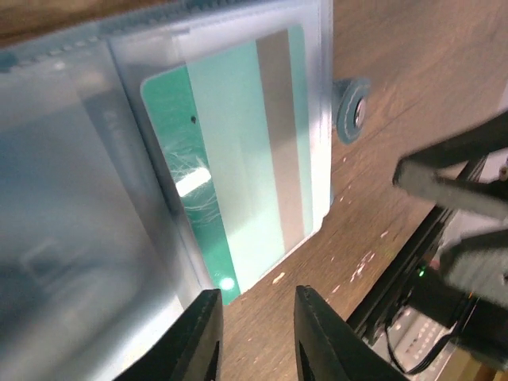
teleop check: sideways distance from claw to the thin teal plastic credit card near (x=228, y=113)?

left by 0.9 cm

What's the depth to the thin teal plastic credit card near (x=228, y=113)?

8.5 cm

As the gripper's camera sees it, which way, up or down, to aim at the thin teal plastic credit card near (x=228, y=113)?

up

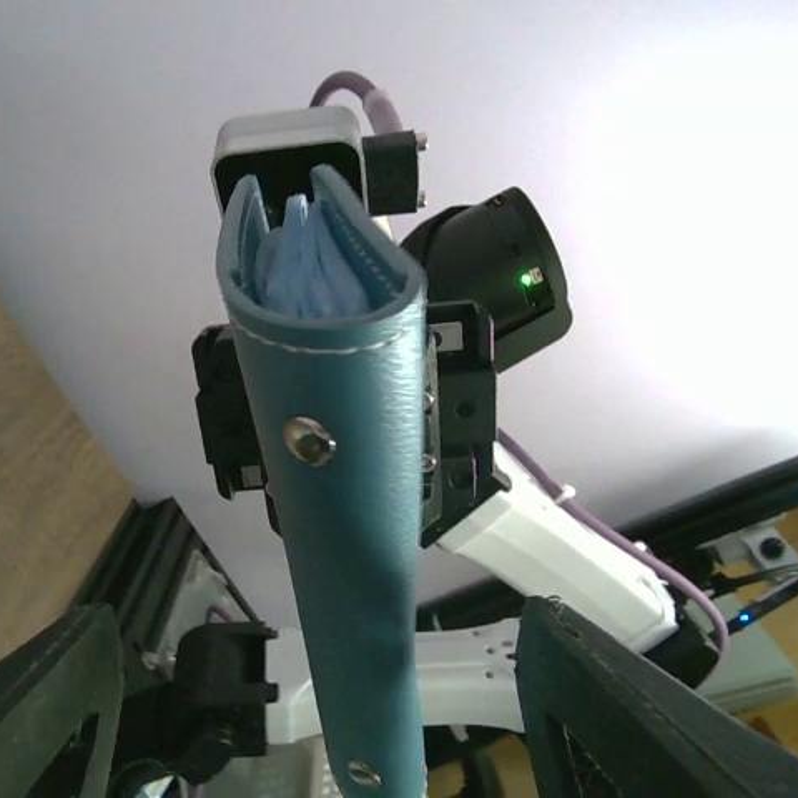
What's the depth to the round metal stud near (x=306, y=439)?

7.4 cm

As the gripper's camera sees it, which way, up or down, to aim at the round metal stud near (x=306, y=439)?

up

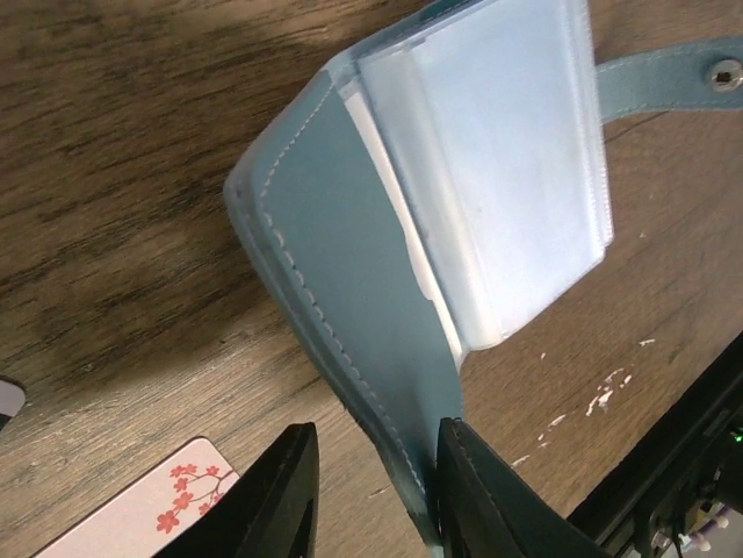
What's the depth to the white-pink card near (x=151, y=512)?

11.3 cm

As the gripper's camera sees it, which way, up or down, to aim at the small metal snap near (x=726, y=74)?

up

